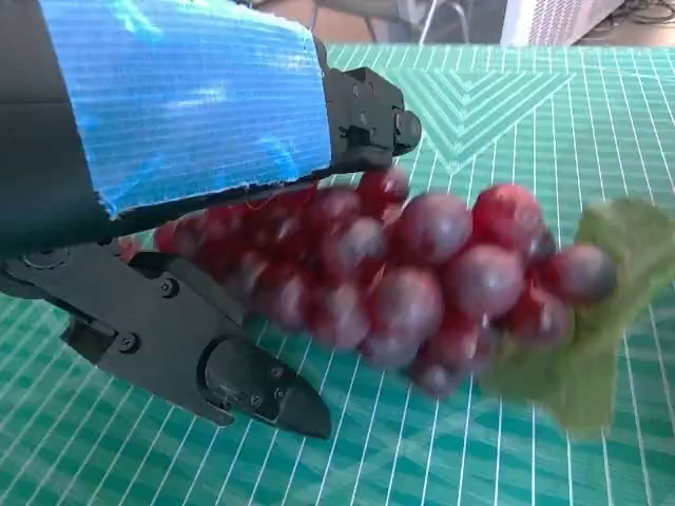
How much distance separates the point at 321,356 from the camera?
143mm

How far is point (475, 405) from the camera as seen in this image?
12.5 cm

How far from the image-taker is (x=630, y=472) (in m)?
0.109

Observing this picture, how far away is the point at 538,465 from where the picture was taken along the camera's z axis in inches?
4.39

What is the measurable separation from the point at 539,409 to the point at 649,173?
0.140 metres

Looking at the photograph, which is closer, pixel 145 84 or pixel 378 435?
pixel 145 84

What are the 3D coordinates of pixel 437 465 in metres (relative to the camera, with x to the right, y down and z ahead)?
(0.028, 0.058, 0.114)

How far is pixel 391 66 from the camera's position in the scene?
30.1 cm

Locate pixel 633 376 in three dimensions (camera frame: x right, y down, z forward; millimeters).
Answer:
(92, 37, 126)

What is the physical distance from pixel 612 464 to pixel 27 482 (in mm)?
167

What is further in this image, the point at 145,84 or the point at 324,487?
the point at 324,487

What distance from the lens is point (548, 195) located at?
188mm

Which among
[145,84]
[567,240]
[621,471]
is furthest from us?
[567,240]

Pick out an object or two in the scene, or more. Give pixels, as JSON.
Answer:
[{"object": "green leaf", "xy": [591, 315]}]

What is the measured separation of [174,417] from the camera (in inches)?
5.21

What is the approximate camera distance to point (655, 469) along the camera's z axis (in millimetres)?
109

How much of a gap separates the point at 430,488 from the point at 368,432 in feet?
0.073
